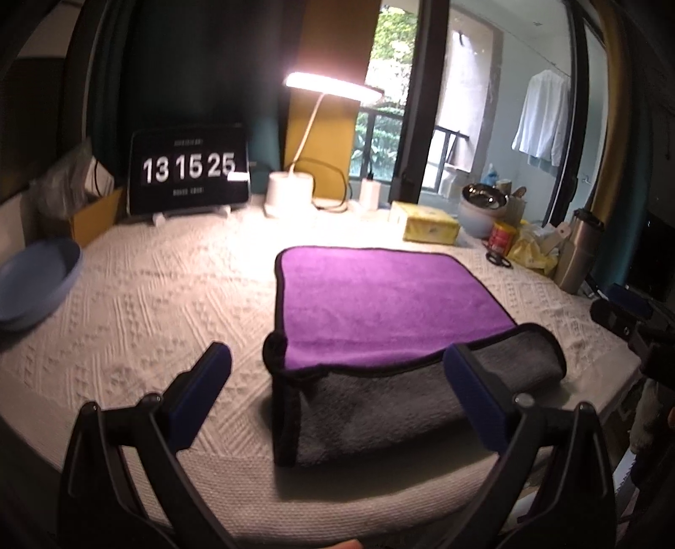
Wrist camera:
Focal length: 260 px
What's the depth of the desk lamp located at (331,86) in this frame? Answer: 313 mm
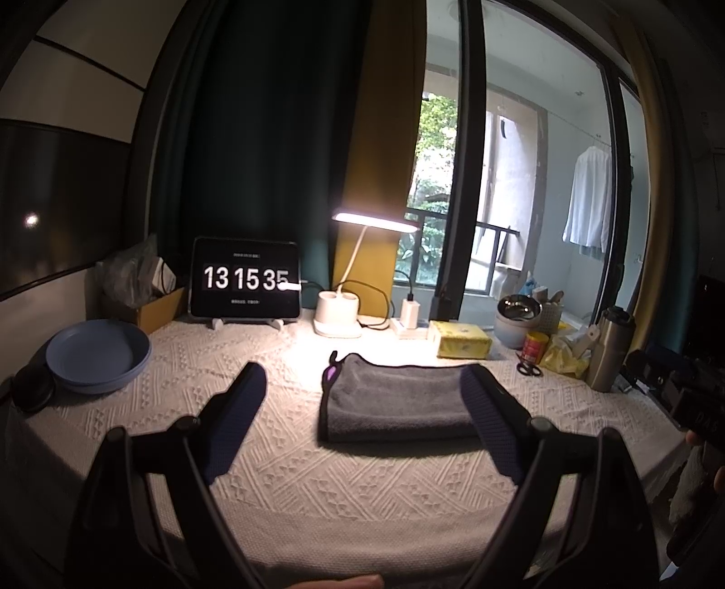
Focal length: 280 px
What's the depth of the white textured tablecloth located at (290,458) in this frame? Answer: 251 mm
